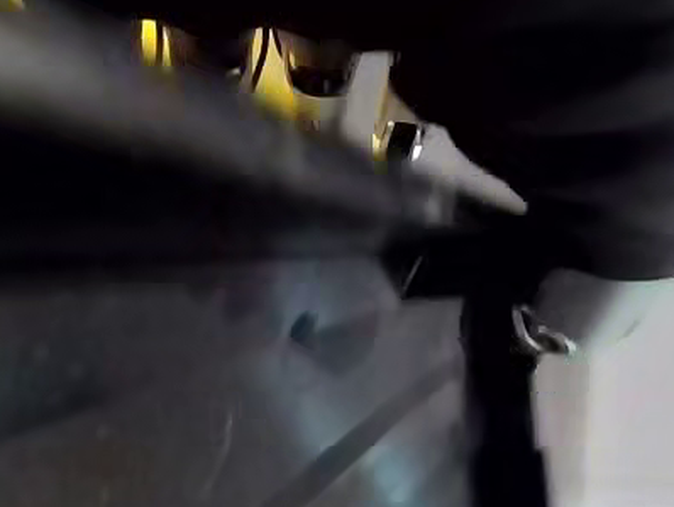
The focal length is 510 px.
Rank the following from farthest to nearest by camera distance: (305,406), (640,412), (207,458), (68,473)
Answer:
1. (640,412)
2. (305,406)
3. (207,458)
4. (68,473)

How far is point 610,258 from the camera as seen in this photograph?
11.7cm

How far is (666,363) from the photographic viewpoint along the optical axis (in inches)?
23.23

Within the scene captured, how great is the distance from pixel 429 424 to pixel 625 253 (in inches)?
3.08

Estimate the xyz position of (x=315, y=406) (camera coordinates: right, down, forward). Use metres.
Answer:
(-0.005, 0.039, 0.129)

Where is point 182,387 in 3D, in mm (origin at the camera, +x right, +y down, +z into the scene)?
(-29, 25, 95)

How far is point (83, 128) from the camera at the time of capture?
78 mm

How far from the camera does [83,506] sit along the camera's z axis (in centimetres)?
7.4

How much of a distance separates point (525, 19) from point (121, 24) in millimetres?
58

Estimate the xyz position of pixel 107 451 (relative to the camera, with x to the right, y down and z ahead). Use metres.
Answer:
(-0.036, 0.031, 0.079)

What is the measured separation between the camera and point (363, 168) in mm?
128

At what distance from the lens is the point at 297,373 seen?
0.415ft

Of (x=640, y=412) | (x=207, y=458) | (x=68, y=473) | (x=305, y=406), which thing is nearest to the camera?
(x=68, y=473)

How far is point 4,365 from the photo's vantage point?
0.07 m

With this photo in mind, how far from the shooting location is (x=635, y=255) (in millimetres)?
111

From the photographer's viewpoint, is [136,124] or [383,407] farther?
[383,407]

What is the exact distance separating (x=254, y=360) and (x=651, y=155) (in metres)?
0.09

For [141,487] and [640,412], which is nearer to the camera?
[141,487]

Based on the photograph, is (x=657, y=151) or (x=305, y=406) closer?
(x=657, y=151)

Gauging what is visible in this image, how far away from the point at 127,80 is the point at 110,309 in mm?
37

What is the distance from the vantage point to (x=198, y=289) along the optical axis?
0.10 m

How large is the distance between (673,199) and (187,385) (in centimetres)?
9.2

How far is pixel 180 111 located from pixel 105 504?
65 millimetres
